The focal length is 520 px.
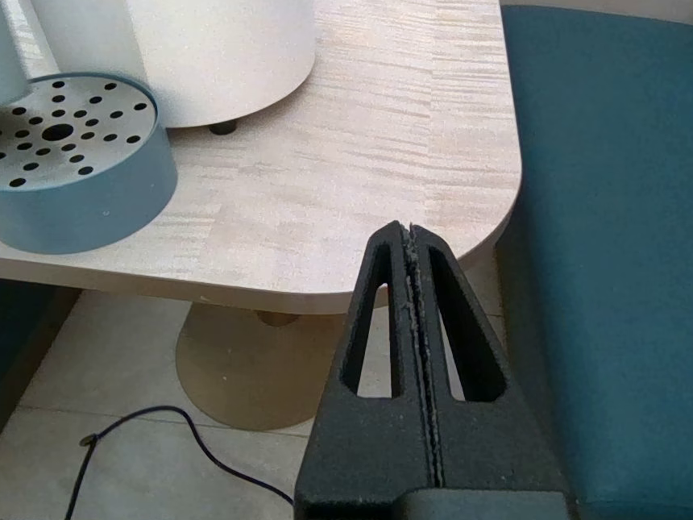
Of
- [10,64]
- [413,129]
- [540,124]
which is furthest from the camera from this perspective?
[540,124]

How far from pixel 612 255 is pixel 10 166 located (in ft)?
2.337

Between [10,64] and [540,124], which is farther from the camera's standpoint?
[540,124]

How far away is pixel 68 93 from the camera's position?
340 mm

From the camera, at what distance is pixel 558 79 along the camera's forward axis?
103.6 centimetres

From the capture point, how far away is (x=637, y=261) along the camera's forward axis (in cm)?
72.0

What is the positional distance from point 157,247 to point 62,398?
879 mm

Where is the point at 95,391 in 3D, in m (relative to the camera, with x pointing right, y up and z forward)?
(-0.496, -0.260, 1.034)

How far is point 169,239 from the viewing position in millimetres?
321

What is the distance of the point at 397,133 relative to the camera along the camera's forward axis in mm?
399

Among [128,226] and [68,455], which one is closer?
[128,226]

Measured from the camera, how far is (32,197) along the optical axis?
0.279 m

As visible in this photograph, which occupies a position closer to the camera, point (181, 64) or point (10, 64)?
point (10, 64)

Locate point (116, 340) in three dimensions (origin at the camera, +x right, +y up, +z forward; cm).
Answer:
(-48.7, -17.1, 111.0)

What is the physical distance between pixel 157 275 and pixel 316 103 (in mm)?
200

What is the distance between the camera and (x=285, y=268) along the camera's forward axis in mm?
308

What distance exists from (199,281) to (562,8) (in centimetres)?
128.4

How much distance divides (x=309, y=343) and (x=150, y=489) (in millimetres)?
395

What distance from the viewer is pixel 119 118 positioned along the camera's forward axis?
0.322 metres

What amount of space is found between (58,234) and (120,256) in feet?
0.114

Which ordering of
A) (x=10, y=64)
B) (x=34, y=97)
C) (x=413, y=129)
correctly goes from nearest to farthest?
(x=10, y=64) < (x=34, y=97) < (x=413, y=129)

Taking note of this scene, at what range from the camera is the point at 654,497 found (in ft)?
1.747

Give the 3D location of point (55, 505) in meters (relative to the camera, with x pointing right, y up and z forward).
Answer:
(-0.502, -0.424, 0.897)
